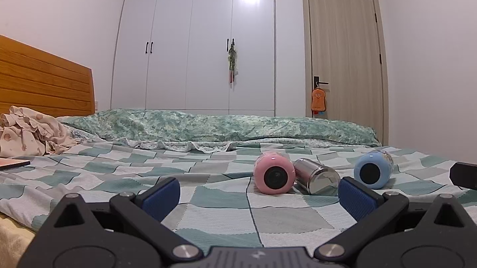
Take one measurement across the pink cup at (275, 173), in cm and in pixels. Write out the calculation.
Physical span ~ 8.1 cm
Opposite edges: (253, 173), (294, 173)
Span in the image = 294 - 253 = 41 px
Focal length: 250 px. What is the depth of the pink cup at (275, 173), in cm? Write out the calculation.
Distance from the camera = focal length * physical span / span in the image = 250 * 8.1 / 41 = 49.4 cm
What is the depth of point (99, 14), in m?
1.937
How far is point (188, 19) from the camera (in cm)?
239.7
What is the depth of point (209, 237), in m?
0.266
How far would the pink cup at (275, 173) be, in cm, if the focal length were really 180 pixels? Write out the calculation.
Distance from the camera = focal length * physical span / span in the image = 180 * 8.1 / 41 = 35.6 cm
